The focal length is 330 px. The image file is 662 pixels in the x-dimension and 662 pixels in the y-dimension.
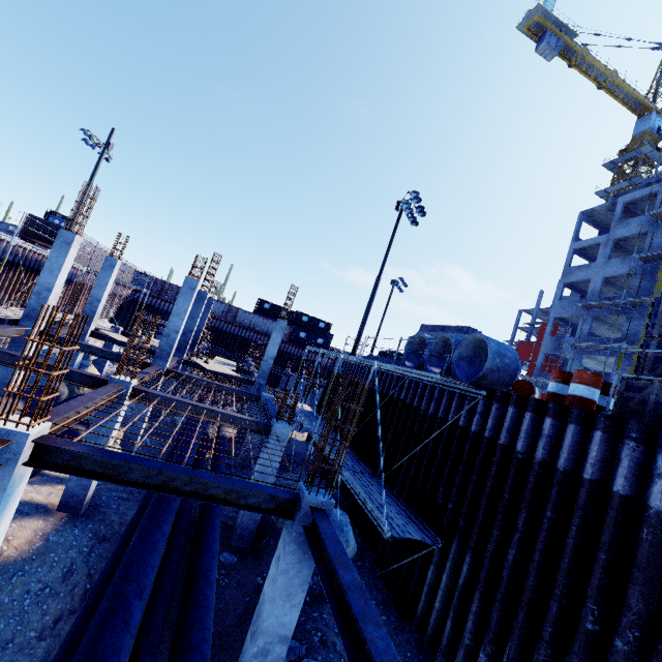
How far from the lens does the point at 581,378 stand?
24.0ft

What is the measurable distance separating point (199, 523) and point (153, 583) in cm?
270

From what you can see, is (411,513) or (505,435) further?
(411,513)

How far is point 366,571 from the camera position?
33.8 feet

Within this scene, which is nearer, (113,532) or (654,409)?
(654,409)

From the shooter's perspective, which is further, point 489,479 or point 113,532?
point 113,532

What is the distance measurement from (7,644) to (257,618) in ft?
15.6

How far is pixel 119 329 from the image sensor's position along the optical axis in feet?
74.7

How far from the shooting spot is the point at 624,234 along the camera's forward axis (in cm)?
3167

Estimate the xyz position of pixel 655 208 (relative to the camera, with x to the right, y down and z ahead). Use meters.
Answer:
(29.25, -11.06, 29.86)

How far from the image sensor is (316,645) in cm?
732

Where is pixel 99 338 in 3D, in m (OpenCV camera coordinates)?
(-12.83, 0.43, 18.38)

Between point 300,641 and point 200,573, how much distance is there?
2.79 metres

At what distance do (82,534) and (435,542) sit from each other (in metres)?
9.28

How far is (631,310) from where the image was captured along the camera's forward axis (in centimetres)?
2875

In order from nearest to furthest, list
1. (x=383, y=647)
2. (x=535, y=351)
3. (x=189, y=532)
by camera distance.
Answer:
(x=383, y=647) → (x=189, y=532) → (x=535, y=351)

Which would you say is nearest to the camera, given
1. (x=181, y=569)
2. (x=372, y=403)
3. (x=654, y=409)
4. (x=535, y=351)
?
(x=654, y=409)

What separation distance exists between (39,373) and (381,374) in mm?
12170

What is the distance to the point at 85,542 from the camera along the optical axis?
866cm

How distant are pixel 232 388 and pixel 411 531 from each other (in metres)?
9.92

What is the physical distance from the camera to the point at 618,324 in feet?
108

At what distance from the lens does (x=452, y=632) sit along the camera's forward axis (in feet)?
24.3

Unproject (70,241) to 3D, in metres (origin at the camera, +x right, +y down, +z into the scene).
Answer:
(-10.62, -3.65, 13.51)
